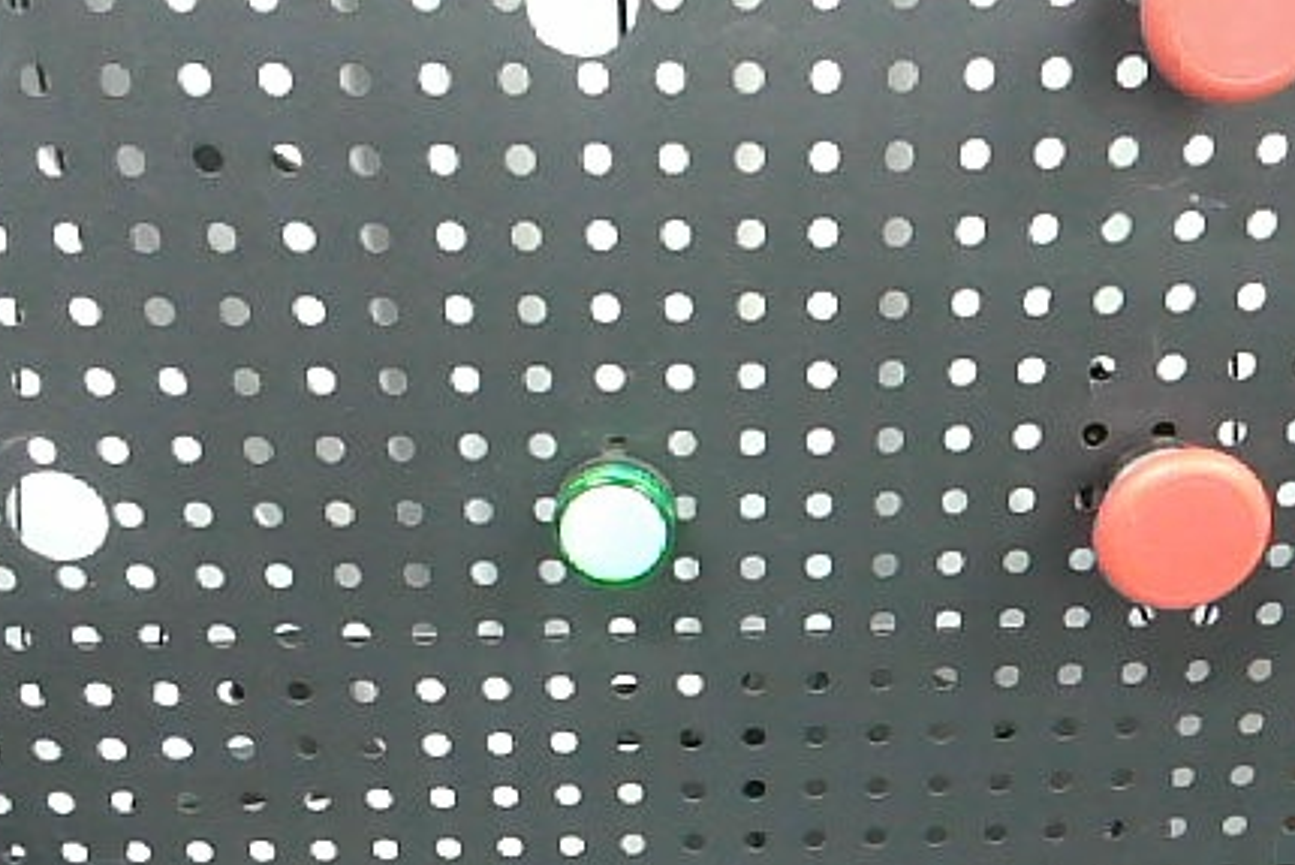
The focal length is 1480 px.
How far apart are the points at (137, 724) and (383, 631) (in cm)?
7.0
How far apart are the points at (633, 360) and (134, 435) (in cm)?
11.4
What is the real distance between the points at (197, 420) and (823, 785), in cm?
17.3
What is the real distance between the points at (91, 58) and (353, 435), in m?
0.09
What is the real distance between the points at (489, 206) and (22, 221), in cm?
9.7
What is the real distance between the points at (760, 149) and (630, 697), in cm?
13.5
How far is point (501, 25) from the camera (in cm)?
29.7
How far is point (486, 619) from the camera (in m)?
0.35
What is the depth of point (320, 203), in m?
0.31
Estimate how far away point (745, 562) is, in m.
0.35
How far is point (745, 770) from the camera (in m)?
0.38
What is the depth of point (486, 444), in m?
0.34
